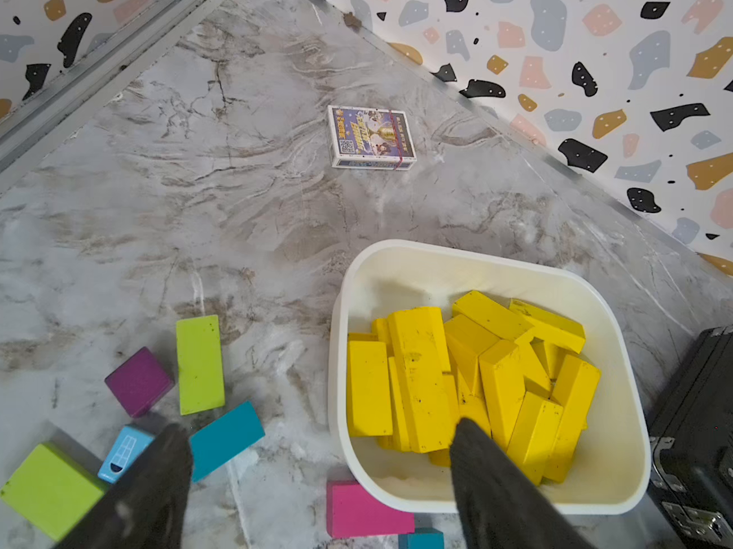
Input: Would moving the gripper to the right take it toward the yellow bar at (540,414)?
Output: yes
Input: Sideways direction to move the gripper away from the pink block at (360,517)?
Output: left
Input: From the camera's viewpoint, is the gripper to the left of the white bin at (402,275)?
Output: yes
Input: Is the white bin at (402,275) down or up from the pink block at (360,517), going by the image?
Output: up
Input: Assess: does a 3.8 inches forward motion of the gripper take the fingertips past the yellow bar?
Output: no
